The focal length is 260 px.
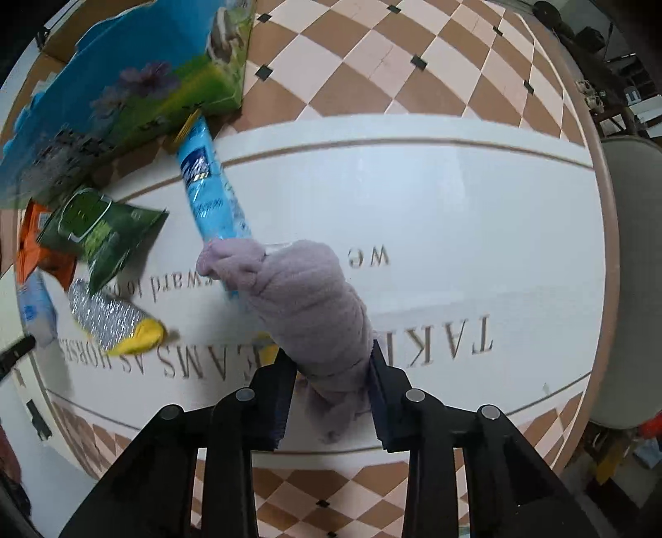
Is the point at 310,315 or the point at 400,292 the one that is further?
the point at 400,292

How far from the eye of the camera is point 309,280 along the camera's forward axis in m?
0.078

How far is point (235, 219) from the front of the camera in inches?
5.72

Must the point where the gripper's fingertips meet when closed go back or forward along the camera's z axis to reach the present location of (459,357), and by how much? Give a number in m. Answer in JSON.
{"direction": "forward", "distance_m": 0.022}

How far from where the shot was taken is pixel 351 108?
0.454 ft

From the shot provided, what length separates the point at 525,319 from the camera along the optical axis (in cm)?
14.6

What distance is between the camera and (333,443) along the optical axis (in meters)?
0.166

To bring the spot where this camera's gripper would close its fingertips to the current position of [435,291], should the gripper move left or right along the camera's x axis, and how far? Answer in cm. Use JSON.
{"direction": "right", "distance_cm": 6.4}

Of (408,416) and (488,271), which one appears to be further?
(488,271)

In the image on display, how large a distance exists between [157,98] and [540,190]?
0.276 m

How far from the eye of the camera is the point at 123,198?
15.0 cm

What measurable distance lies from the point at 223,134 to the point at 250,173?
4.0 centimetres

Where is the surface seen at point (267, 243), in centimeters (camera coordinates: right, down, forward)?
(-3.8, -2.2, 15.0)

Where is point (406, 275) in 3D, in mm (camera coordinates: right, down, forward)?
(46, -3, 148)

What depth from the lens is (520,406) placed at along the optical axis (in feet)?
0.503

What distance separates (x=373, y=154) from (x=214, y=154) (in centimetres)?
10.4

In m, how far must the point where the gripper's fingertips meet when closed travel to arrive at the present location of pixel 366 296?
0.040

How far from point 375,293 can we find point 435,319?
0.043 meters

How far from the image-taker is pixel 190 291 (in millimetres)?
155

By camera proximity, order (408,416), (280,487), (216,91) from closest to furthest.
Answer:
(408,416)
(216,91)
(280,487)

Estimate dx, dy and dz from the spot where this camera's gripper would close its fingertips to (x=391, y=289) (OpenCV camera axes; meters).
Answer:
(0.036, -0.031, 0.021)

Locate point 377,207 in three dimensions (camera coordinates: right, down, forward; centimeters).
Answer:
(2.8, -4.3, 14.5)

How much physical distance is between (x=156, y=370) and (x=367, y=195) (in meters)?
0.206

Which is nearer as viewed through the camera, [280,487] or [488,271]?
[488,271]

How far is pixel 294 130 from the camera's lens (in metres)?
0.141

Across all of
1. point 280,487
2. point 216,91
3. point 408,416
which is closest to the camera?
point 408,416
